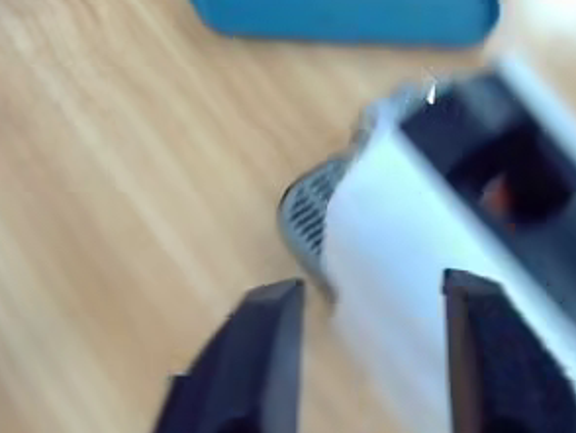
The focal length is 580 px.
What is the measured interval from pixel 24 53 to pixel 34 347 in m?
0.216

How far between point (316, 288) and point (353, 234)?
182 millimetres

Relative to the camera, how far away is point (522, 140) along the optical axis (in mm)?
197

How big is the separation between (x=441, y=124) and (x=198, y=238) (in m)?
0.250

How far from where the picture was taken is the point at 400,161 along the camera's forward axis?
20.1cm

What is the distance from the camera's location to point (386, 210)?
0.207 m

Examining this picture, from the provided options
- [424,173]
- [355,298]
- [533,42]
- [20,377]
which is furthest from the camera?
[533,42]

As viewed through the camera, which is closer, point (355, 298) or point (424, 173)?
point (424, 173)

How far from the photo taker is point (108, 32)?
48.0 cm

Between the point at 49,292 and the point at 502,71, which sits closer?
the point at 502,71

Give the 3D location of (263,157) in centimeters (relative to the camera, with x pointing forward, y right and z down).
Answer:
(44.0, -1.7, -4.1)

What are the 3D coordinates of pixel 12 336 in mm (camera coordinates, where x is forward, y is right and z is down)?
(398, -177, 79)

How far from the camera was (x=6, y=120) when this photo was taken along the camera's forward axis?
0.455 meters

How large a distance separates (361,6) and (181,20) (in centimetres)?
13.8

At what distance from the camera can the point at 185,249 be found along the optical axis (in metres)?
0.416

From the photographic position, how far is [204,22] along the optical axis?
18.76 inches

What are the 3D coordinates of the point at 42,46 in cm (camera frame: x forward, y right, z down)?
(47.7, -17.5, -12.0)

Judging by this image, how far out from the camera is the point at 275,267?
0.408m

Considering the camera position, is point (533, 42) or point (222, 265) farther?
point (533, 42)

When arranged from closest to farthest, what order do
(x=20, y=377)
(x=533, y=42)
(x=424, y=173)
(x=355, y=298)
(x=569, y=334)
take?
1. (x=569, y=334)
2. (x=424, y=173)
3. (x=355, y=298)
4. (x=20, y=377)
5. (x=533, y=42)

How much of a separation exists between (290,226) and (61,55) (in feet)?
0.713

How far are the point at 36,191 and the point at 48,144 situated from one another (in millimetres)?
36

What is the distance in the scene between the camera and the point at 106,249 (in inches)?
16.43
